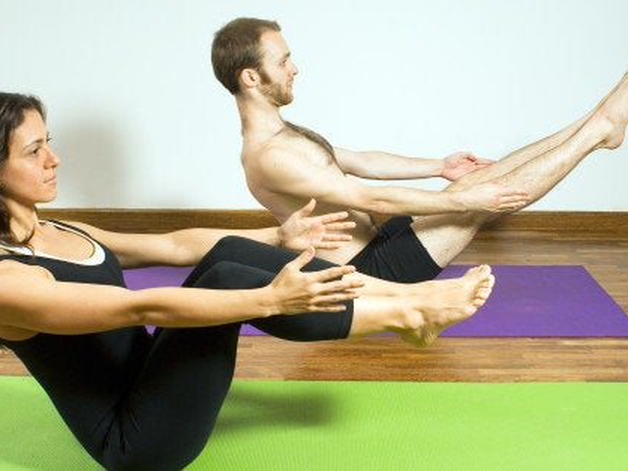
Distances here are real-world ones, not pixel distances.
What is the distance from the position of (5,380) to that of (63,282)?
106 cm

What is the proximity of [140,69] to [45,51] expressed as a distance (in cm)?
41

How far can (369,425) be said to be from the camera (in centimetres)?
242

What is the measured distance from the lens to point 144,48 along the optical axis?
4.21 m

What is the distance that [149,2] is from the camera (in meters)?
4.17

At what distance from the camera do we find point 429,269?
287 centimetres

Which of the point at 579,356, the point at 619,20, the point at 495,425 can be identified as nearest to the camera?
the point at 495,425

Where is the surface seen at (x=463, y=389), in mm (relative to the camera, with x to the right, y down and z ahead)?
(402, 412, 2652)

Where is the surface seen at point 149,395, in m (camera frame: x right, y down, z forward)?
(-0.33, 0.32, 2.01)

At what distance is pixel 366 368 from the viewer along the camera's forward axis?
2839 mm

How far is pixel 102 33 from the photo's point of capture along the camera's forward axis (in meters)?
4.20

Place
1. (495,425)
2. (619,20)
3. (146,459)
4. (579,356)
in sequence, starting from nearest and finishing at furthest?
(146,459), (495,425), (579,356), (619,20)

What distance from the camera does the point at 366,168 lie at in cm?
338

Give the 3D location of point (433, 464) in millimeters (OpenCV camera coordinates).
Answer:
(270, 515, 2229)

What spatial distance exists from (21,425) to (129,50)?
2.14m

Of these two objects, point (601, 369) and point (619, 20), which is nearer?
point (601, 369)

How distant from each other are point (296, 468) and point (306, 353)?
774mm

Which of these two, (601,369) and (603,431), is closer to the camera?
(603,431)

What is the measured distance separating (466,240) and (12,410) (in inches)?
52.9

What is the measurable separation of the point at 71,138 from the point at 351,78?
1238 millimetres

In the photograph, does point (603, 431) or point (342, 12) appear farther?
point (342, 12)

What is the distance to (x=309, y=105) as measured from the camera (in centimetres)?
425

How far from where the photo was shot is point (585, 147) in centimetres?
292
